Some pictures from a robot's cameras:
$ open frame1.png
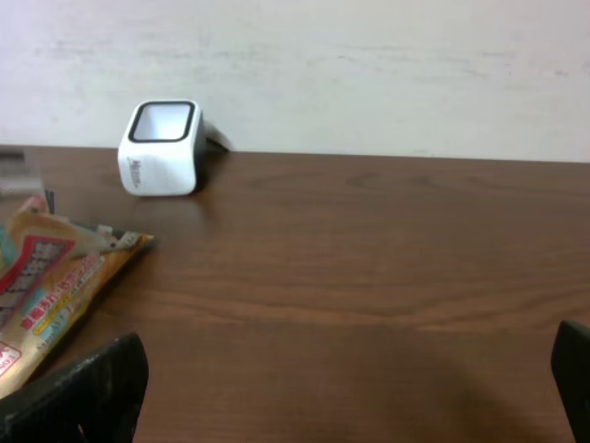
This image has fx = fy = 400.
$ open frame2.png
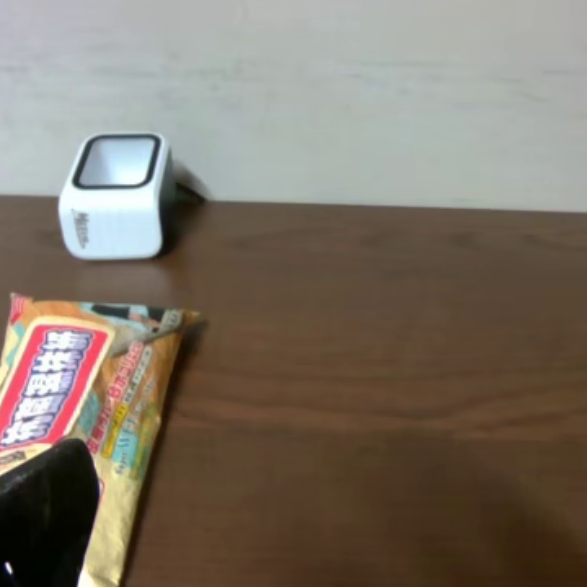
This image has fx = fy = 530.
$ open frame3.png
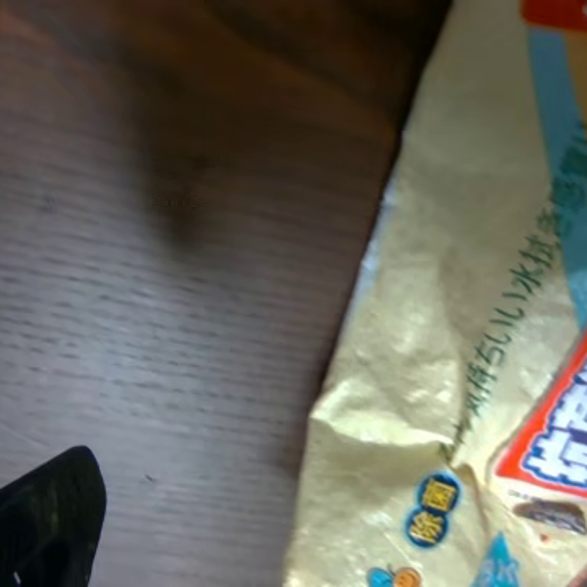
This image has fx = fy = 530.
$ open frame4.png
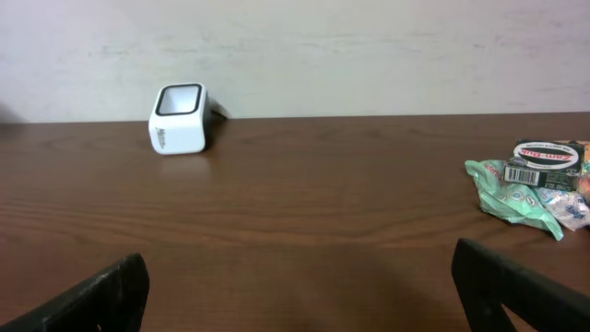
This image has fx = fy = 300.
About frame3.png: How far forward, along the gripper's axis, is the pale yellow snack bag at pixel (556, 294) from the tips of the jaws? 31 mm
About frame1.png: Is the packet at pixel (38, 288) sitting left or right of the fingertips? Left
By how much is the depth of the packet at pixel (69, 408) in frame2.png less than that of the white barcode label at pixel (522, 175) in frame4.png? 66 mm
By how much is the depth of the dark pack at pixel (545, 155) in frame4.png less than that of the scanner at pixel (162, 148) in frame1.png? 129 mm
